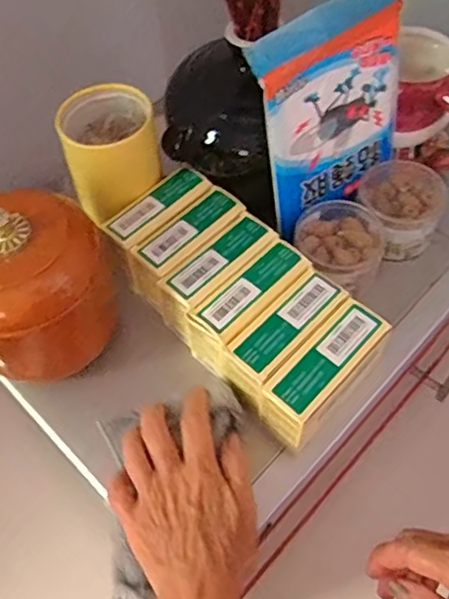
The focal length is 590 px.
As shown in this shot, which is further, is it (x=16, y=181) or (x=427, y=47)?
(x=16, y=181)

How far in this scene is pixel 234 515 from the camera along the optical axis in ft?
1.301

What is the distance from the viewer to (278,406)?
426mm

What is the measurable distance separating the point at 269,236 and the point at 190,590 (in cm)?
26.8

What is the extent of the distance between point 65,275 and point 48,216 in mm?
45

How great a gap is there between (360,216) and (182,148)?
0.171m

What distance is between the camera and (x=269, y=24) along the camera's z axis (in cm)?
46.7

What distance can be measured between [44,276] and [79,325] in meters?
0.055

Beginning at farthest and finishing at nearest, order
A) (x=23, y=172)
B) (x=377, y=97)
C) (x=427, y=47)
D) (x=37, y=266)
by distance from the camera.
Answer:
(x=23, y=172) > (x=427, y=47) > (x=377, y=97) > (x=37, y=266)

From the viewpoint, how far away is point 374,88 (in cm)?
49.8

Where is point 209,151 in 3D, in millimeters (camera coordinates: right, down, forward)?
(-14, -132, 517)

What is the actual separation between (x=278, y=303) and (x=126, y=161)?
173 mm

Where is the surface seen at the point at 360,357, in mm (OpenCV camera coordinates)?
(99, 41, 444)

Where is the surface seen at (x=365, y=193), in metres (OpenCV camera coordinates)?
(0.129, -0.099, 0.546)

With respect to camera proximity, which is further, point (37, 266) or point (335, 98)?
point (335, 98)

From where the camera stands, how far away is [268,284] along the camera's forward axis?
0.474 meters

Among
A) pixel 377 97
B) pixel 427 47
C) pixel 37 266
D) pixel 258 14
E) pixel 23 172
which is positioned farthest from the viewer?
pixel 23 172

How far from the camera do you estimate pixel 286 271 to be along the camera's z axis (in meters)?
0.479

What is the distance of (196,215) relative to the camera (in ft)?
1.682

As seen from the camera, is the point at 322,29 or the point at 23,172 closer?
the point at 322,29

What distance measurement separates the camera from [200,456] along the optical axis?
16.66 inches

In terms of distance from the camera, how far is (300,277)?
0.473 meters

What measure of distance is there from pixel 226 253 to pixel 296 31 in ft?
0.593
